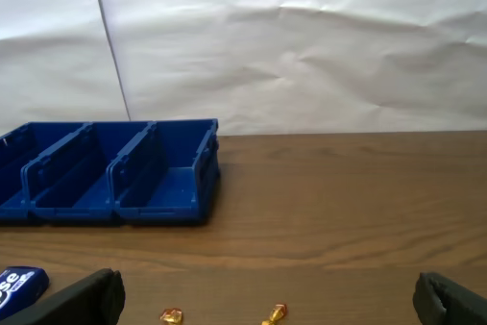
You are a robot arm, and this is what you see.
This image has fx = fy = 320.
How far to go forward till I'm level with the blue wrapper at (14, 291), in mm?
115 millimetres ahead.
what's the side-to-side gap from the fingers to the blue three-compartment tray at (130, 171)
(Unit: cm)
Should be 17.8 centimetres to the left.
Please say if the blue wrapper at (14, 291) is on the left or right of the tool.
Left.
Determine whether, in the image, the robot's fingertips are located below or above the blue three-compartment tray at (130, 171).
The robot's fingertips appear below the blue three-compartment tray at (130, 171) in the image.
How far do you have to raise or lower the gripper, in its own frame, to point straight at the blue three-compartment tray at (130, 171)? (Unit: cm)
Move 10.3 centimetres down.
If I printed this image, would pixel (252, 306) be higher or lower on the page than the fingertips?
In the image, pixel (252, 306) appears lower than the fingertips.
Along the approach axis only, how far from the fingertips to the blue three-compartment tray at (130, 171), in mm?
Looks like 263 millimetres.
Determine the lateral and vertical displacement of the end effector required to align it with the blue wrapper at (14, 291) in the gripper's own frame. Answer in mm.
It's 228 millimetres to the left and 145 millimetres down in the gripper's frame.
